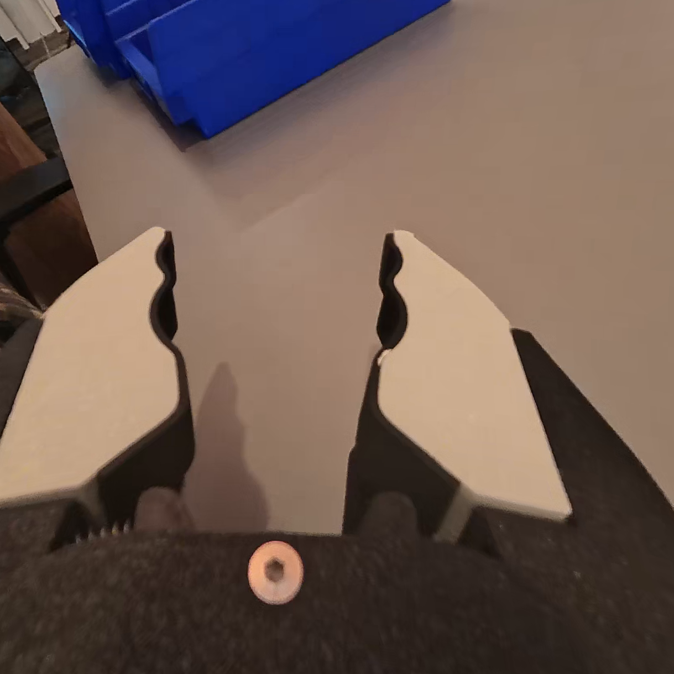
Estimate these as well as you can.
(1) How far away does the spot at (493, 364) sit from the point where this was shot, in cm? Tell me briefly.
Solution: It's about 8.8 centimetres away.
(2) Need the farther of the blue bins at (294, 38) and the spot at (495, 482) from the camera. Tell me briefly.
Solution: The blue bins at (294, 38), I'd say.
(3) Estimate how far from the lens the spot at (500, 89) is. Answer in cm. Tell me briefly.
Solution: 29.8 centimetres from the camera.
